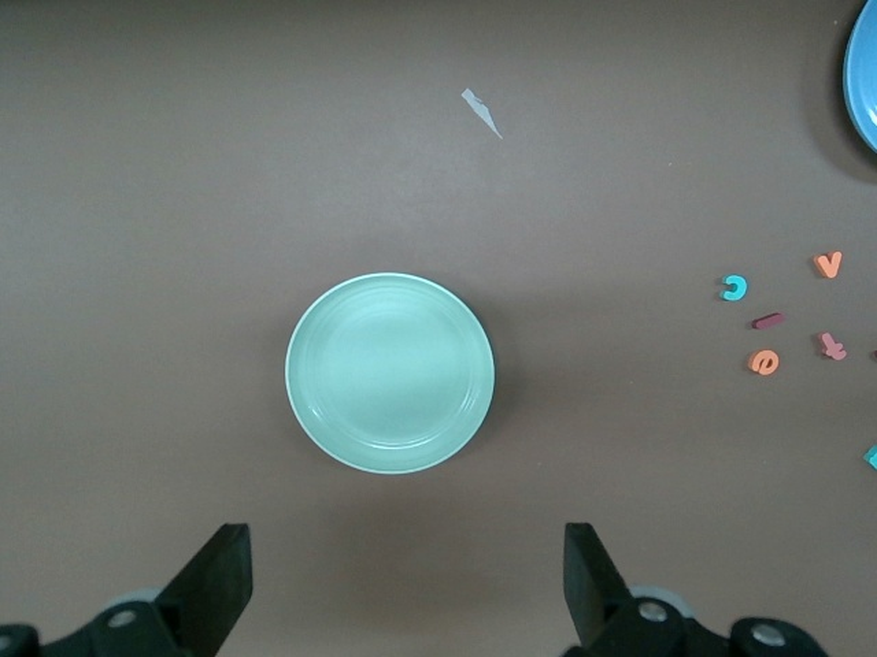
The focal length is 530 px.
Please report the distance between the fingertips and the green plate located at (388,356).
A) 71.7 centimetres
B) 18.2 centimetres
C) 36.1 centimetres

C

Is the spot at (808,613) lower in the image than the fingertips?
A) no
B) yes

B

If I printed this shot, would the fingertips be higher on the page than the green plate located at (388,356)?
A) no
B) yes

A

